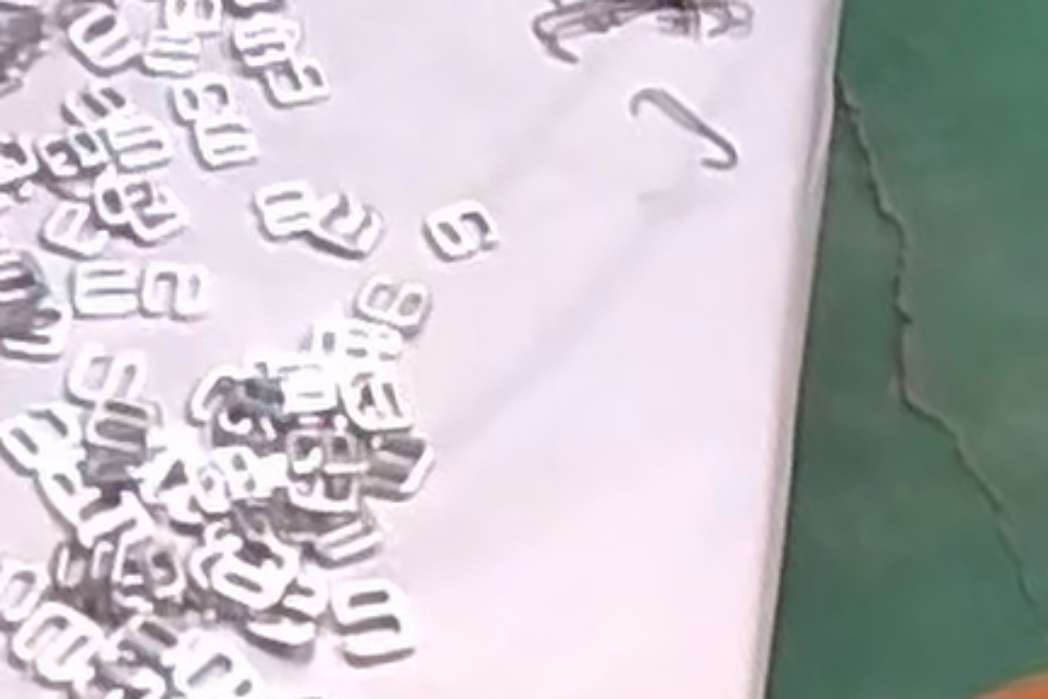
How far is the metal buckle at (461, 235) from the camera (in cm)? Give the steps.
Opposite edges: (427, 243), (493, 219)
Real size ≈ 1.9 cm
Size in pixels = sqrt((493 - 427)^2 + (243 - 219)^2) = 70 px
Focal length ≈ 1830 px
Distance = focal length * real size / size in pixels = 1830 * 1.9 / 70 = 49.7 cm
